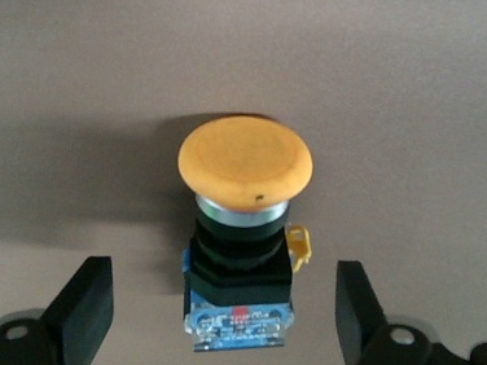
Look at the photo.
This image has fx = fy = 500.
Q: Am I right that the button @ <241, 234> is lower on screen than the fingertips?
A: No.
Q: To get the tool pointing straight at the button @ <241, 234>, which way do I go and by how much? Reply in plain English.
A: The alignment correction needed for the button @ <241, 234> in the tool frame is 1 centimetre right and 3 centimetres up.
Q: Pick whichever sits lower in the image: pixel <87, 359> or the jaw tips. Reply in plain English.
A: Pixel <87, 359> is lower in the image.
